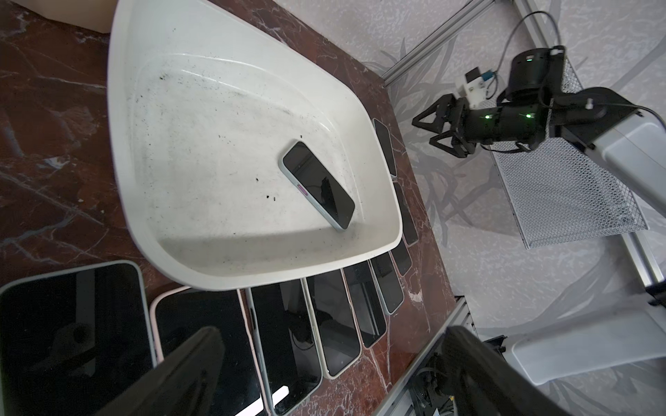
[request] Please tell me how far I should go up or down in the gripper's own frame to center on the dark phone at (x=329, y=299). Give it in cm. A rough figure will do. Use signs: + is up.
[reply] -17
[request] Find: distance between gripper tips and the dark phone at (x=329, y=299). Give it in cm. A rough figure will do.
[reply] 24
